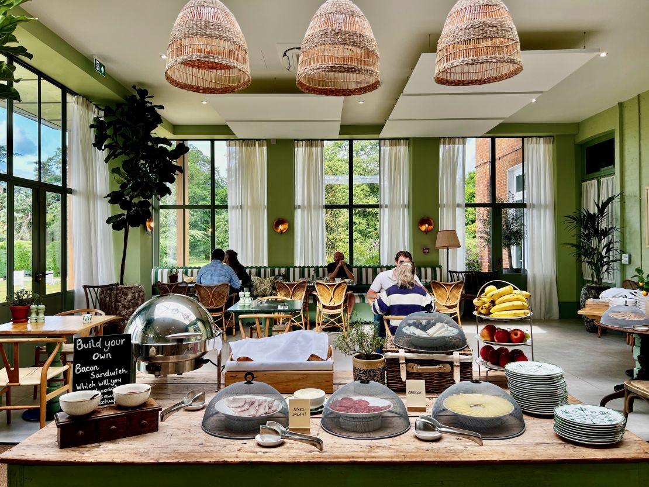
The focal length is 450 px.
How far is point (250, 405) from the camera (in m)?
1.801
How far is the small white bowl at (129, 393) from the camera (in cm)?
176.9
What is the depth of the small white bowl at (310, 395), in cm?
194.5
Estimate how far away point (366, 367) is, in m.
2.113
